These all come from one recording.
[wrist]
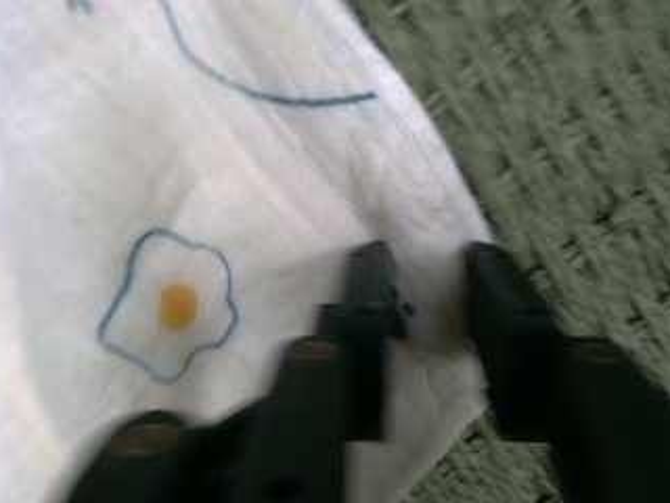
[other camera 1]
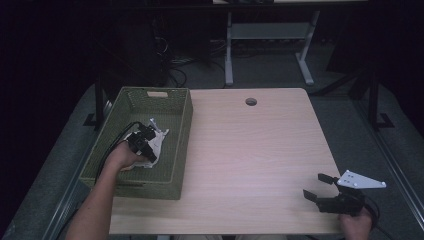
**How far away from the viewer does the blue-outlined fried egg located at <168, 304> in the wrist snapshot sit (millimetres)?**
The camera is 98 mm from the blue-outlined fried egg located at <168, 304> in the wrist snapshot.

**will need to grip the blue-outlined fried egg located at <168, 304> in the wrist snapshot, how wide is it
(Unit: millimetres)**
Around 25 mm, I'd say.

